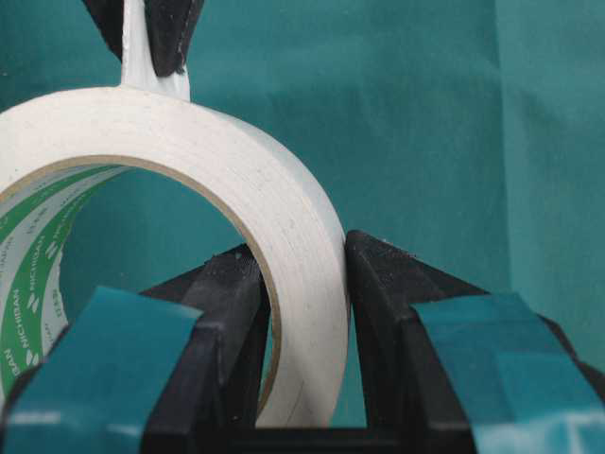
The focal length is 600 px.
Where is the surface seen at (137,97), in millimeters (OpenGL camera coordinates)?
(-31, 25, -121)

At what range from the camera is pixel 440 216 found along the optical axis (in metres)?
0.300

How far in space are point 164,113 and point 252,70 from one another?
18.2 cm

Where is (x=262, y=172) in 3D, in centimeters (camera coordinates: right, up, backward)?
(-0.6, 1.0, -12.3)

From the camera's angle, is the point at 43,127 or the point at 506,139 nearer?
the point at 43,127

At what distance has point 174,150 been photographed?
12.2 centimetres

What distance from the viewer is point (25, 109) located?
0.398 feet

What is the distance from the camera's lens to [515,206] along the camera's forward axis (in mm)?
300

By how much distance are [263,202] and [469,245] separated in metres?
0.200

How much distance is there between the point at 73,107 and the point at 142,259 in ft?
0.597

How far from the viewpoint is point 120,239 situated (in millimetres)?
294

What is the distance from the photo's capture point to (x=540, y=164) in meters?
0.300

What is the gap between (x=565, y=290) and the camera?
0.981 ft

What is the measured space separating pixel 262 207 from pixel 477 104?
8.18 inches

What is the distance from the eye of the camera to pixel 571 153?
11.76 inches

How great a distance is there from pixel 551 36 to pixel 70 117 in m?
0.252

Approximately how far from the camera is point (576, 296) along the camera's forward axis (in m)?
0.299

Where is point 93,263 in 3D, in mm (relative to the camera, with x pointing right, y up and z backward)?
(-97, -20, -294)

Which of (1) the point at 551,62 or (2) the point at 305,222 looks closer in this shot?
(2) the point at 305,222

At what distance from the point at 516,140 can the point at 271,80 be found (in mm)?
125
